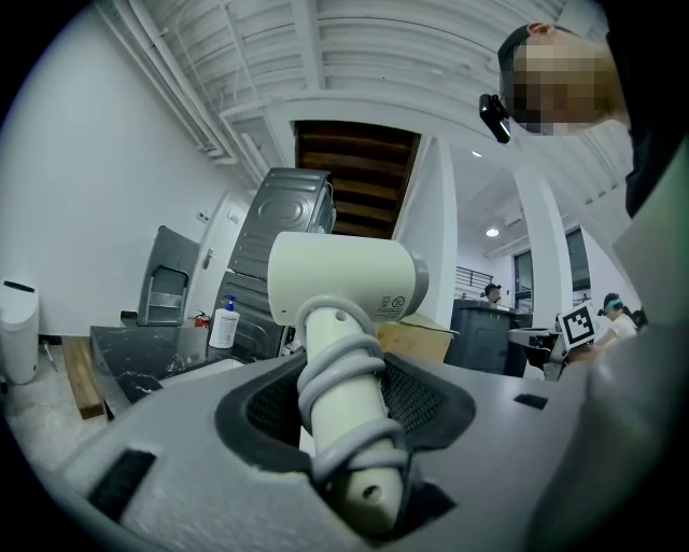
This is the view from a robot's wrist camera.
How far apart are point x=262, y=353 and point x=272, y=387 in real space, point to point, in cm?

approx. 95.3 centimetres

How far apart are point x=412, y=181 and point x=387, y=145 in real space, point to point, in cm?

approx. 59.8 centimetres

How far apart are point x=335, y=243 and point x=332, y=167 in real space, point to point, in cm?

approx. 190.7 centimetres

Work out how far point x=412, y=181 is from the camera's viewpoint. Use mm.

approx. 1730 millimetres

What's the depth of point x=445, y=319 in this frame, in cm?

approx. 75.9 centimetres

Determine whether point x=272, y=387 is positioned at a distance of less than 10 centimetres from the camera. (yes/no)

yes

